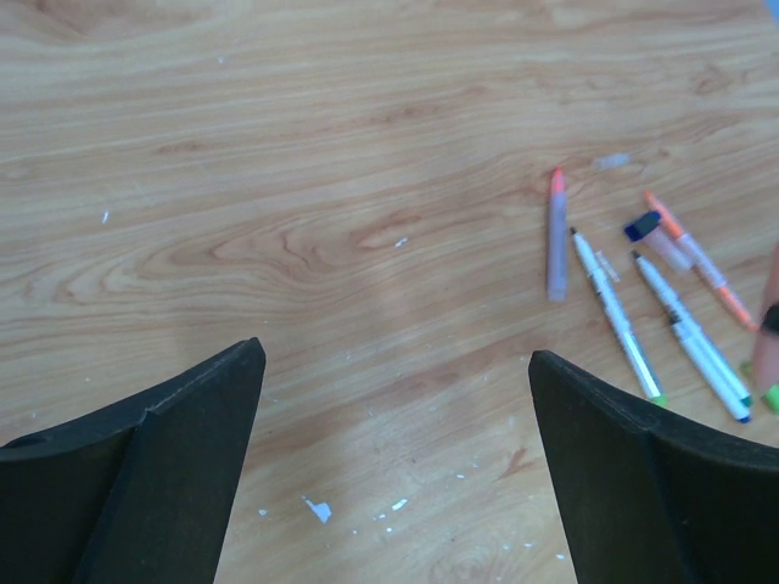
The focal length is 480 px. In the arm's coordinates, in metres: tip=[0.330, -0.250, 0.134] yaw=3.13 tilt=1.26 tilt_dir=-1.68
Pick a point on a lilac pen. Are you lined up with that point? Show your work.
Lilac pen: pixel (555, 254)
Going straight down, the gripper lands at: (332, 406)
Offset right in the image ≈ 0.142 m
Offset up in the image ≈ 0.108 m
Image right, in the arm's axes = (cos(yaw), sin(yaw)) = (cos(3.13), sin(3.13)) = (-1.000, 0.012)
Image up, in the arm's axes = (-sin(yaw), cos(yaw)) = (-0.012, -1.000)
Move = offset right × image right + offset up × image up = 0.142 × (-1.000, 0.012) + 0.108 × (-0.012, -1.000) = (-0.143, -0.106) m
New position = tip + move = (0.330, -0.250) + (-0.143, -0.106) = (0.187, -0.356) m
Length of the move = √((-0.143)² + (-0.106)²) = 0.178 m
Lined up (within 0.02 m)? 0.178 ≥ 0.02, so no
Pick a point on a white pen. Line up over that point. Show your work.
White pen: pixel (666, 295)
Going straight down, the gripper lands at: (332, 406)
Offset right in the image ≈ 0.235 m
Offset up in the image ≈ 0.092 m
Image right, in the arm's axes = (cos(yaw), sin(yaw)) = (cos(3.13), sin(3.13)) = (-1.000, 0.012)
Image up, in the arm's axes = (-sin(yaw), cos(yaw)) = (-0.012, -1.000)
Move = offset right × image right + offset up × image up = 0.235 × (-1.000, 0.012) + 0.092 × (-0.012, -1.000) = (-0.236, -0.089) m
New position = tip + move = (0.330, -0.250) + (-0.236, -0.089) = (0.094, -0.339) m
Length of the move = √((-0.236)² + (-0.089)²) = 0.252 m
Lined up to begin with (within 0.02 m)? 0.252 ≥ 0.02, so no
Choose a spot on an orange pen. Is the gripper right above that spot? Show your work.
Orange pen: pixel (685, 242)
Going straight down, the gripper lands at: (332, 406)
Offset right in the image ≈ 0.261 m
Offset up in the image ≈ 0.138 m
Image right, in the arm's axes = (cos(yaw), sin(yaw)) = (cos(3.13), sin(3.13)) = (-1.000, 0.012)
Image up, in the arm's axes = (-sin(yaw), cos(yaw)) = (-0.012, -1.000)
Move = offset right × image right + offset up × image up = 0.261 × (-1.000, 0.012) + 0.138 × (-0.012, -1.000) = (-0.263, -0.135) m
New position = tip + move = (0.330, -0.250) + (-0.263, -0.135) = (0.067, -0.385) m
Length of the move = √((-0.263)² + (-0.135)²) = 0.296 m
Lined up (within 0.02 m)? 0.296 ≥ 0.02, so no
